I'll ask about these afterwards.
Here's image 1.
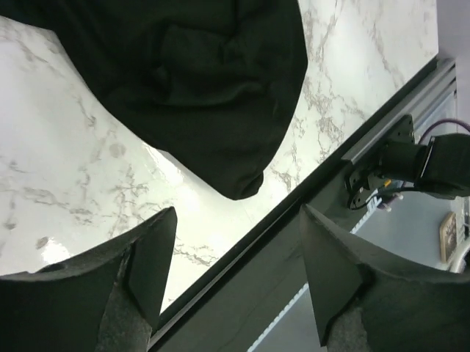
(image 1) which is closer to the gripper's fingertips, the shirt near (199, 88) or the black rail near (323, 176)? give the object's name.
the shirt
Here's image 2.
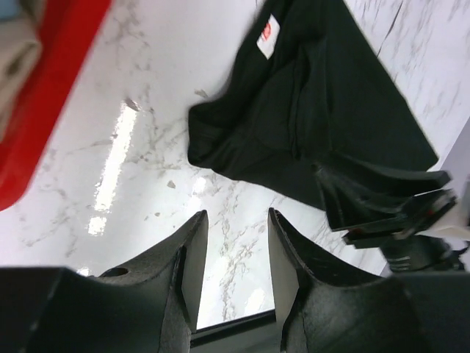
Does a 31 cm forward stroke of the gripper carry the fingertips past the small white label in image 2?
yes
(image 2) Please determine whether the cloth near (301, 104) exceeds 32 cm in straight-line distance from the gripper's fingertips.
no
